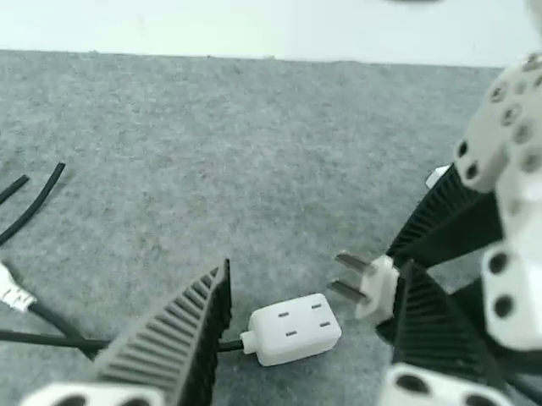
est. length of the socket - 56 mm.
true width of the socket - 33 mm.
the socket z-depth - 217 mm.
